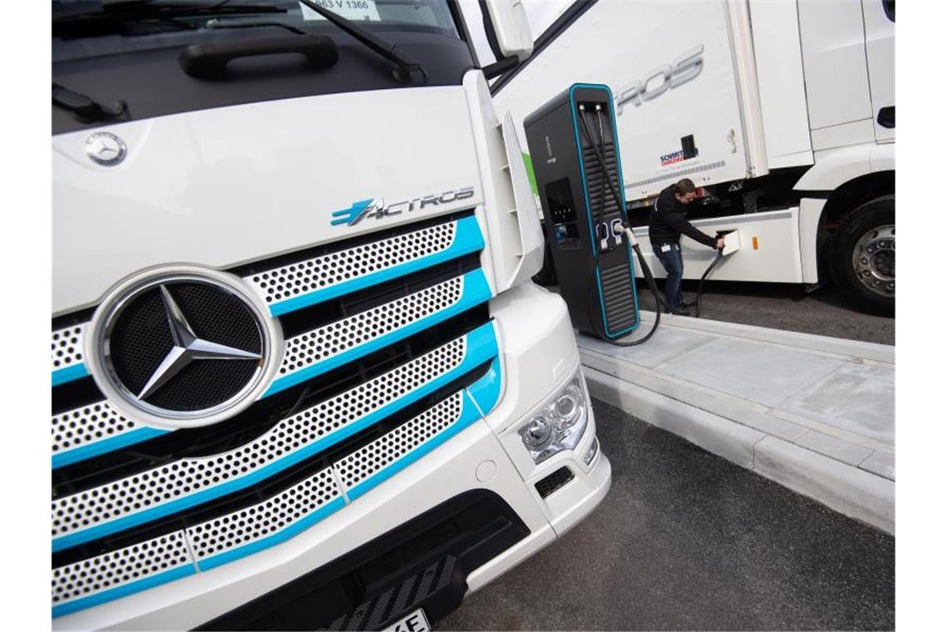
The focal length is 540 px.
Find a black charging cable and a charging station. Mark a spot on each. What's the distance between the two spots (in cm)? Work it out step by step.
Black charging cable: pixel (630, 240), depth ≈ 436.2 cm
Charging station: pixel (584, 206), depth ≈ 431.3 cm
Offset in the image plane ≈ 47.2 cm
Depth offset = 436.2 - 431.3 = 4.9 cm
Total distance = √(offset in the image plane² + depth offset²) = √(47.2² + 4.9²) = 47.5 cm
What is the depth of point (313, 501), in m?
1.754
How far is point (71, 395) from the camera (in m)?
1.558
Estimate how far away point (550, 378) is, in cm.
203.4
